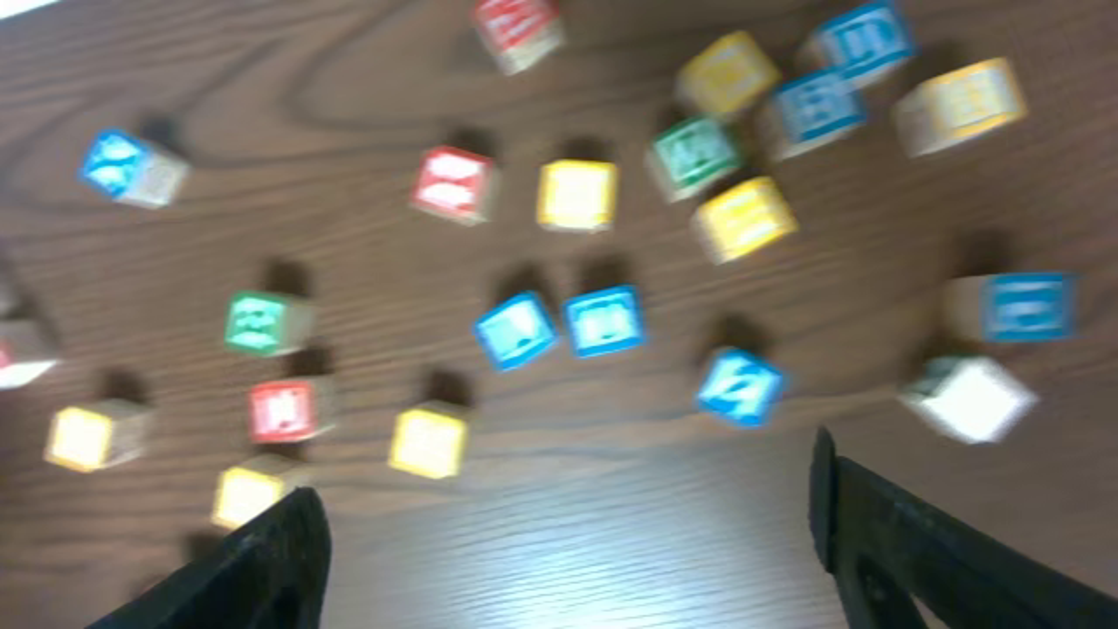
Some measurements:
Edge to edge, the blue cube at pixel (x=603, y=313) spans 4 cm.
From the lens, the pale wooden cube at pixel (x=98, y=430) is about 31 cm away.
